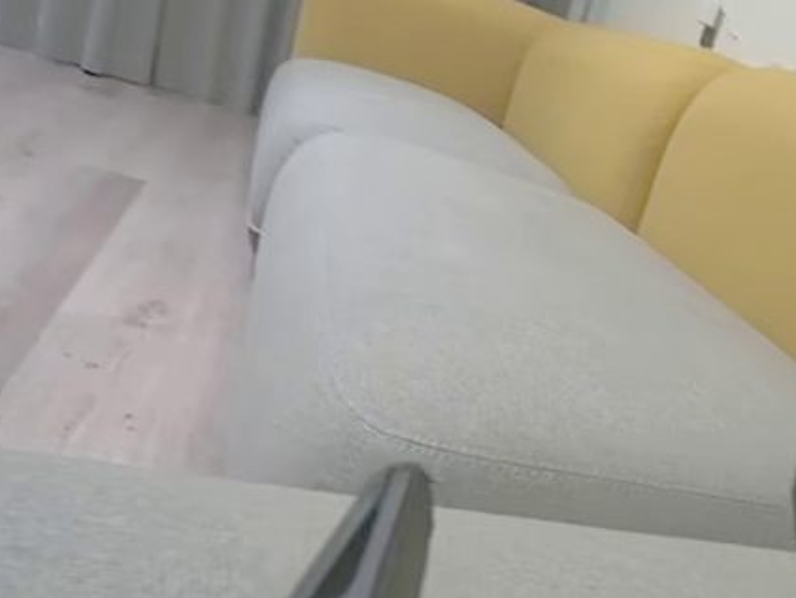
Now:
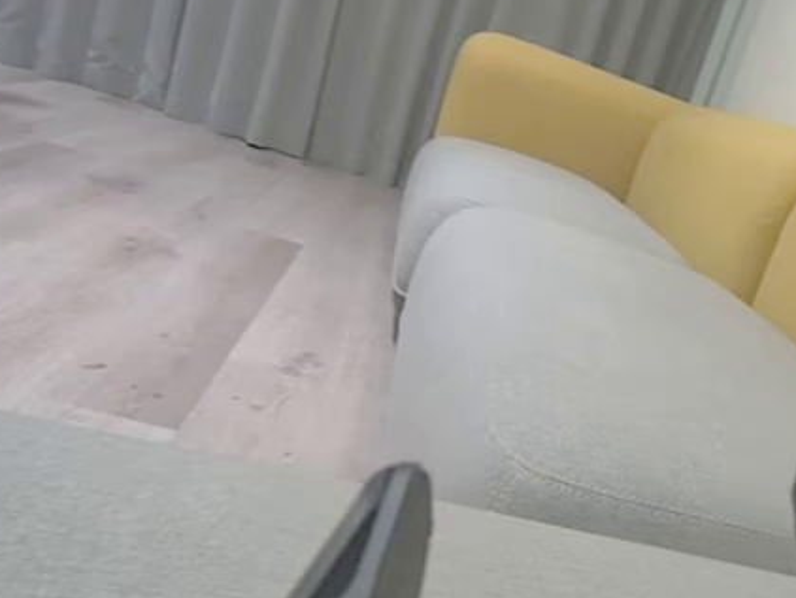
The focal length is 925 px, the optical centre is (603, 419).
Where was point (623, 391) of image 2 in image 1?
[493, 334]
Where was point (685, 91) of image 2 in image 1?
[561, 4]
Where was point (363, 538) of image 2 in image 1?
on the gripper
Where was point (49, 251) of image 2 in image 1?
out of view
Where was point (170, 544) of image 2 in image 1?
out of view
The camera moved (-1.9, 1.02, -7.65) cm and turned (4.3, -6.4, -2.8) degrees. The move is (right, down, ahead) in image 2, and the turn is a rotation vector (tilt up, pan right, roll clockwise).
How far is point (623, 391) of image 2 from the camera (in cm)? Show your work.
Match in image 1: (493, 334)
Lens distortion: small
With the camera's turn undone = (493, 334) rotated by (-4.3, 6.4, 2.8) degrees = (600, 401)
Shift in x = 600 - 623 = -23 px
Pixels from centre = 600 - 603 = -3 px
Depth = (focal length * move right - pixels from centre * move ahead) / shift = (925 * (-1.9) - (-3) * (-7.65)) / (-23) = (-1757.5 - 22.95) / (-23) = -1780.45 / (-23) = 77.4 cm
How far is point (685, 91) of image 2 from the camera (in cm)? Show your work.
Match in image 1: (561, 4)
Lens distortion: small
With the camera's turn undone = (561, 4) rotated by (-4.3, 6.4, 2.8) degrees = (682, 85)
Shift in y = 85 - 91 = -6 px, too small to triangulate
Depth: about 365.3 cm
